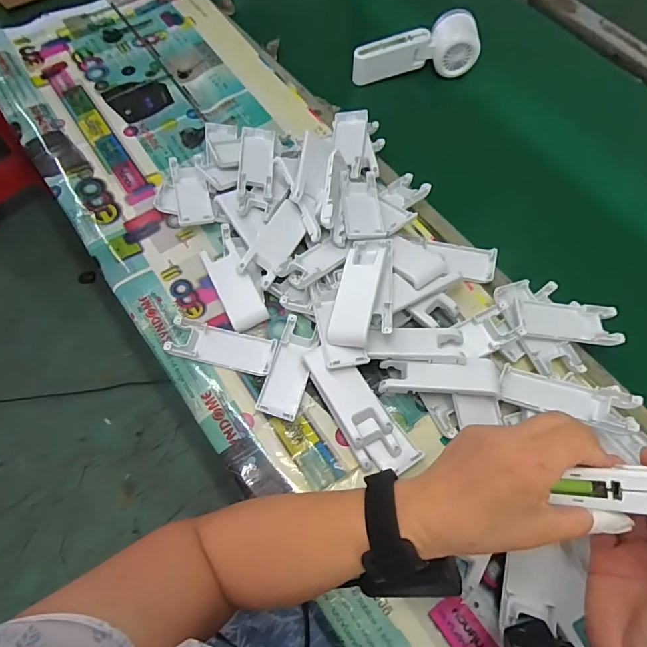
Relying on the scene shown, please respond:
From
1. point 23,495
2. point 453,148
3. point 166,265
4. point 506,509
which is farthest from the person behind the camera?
point 23,495

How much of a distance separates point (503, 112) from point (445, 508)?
1.800ft

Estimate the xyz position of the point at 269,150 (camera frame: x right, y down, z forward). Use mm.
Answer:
(-65, -200, 523)

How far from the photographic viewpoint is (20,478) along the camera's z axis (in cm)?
101.0

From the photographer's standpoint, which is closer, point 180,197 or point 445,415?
point 445,415

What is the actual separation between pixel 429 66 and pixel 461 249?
31.2 centimetres

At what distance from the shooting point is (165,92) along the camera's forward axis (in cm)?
59.7

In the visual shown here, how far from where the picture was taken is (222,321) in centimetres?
43.7

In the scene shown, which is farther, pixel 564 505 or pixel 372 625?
pixel 372 625

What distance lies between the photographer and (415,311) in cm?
43.9

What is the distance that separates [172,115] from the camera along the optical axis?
579 mm

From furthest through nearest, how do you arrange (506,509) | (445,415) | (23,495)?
(23,495)
(445,415)
(506,509)

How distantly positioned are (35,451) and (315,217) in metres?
1.052

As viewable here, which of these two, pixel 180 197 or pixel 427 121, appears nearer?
pixel 180 197

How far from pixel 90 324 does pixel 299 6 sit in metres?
1.362

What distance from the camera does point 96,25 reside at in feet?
2.147

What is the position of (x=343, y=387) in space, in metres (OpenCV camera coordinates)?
(0.018, 0.060, 0.390)

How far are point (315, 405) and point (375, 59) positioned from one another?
478mm

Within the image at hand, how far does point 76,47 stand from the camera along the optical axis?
24.72 inches

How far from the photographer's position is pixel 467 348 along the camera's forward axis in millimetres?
427

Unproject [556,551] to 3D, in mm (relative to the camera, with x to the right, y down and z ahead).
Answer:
(190, 188, 353)

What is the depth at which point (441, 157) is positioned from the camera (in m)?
0.599

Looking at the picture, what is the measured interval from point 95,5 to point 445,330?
2.368 ft
